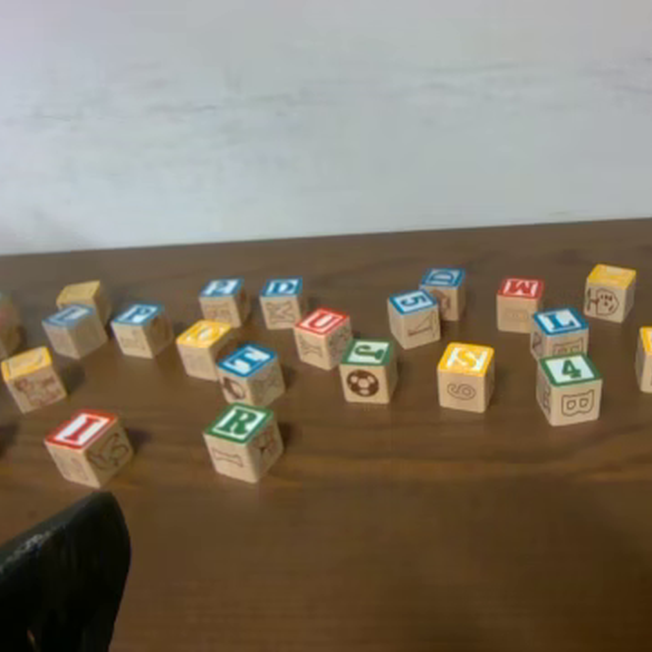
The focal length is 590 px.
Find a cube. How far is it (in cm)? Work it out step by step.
Position in the image: (243, 437)
Opposite edges: (232, 406), (256, 480)
Size in the image = sqrt((256 - 232)**2 + (480 - 406)**2) = 78 px
Physical size ~ 4.4 cm
Depth = focal length * physical size / size in the image = 590 * 4.4 / 78 = 33.3 cm
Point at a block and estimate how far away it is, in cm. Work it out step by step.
Position in the image: (89, 446)
Opposite edges: (60, 472), (121, 424)
Size in the image = sqrt((121 - 60)**2 + (472 - 424)**2) = 78 px
Physical size ~ 4.4 cm
Depth = focal length * physical size / size in the image = 590 * 4.4 / 78 = 33.3 cm
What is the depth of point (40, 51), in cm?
54.7
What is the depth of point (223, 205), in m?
0.619
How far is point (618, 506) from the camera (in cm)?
29.6
